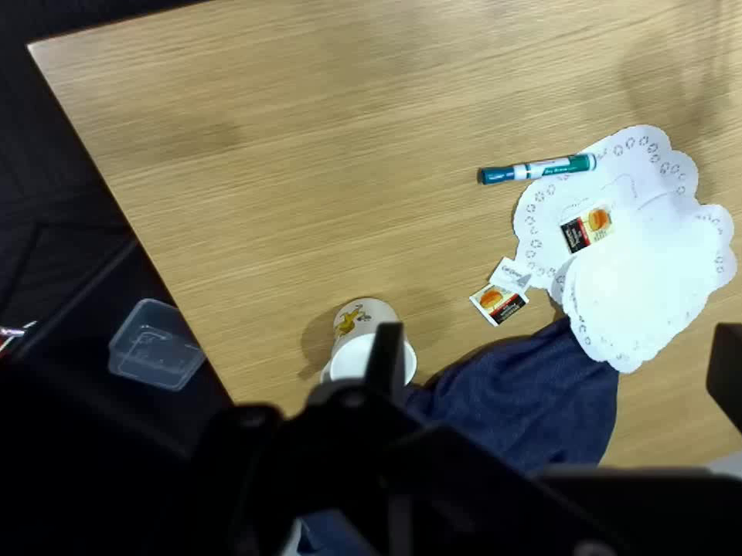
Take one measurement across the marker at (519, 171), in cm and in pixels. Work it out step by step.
Real span ≈ 13.6 cm
Endpoints: (476, 178), (597, 160)
Apparent span = √((597 - 476)² + (178 - 160)²) = 122 px
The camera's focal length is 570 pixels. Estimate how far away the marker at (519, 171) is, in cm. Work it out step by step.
Depth = focal length · real span / apparent span = 570 · 13.6 / 122 = 63.5 cm
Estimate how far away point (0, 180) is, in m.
1.15
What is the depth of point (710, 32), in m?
0.60
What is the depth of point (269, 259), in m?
0.62
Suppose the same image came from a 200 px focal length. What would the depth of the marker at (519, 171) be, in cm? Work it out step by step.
Depth = focal length · real span / apparent span = 200 · 13.6 / 122 = 22.3 cm
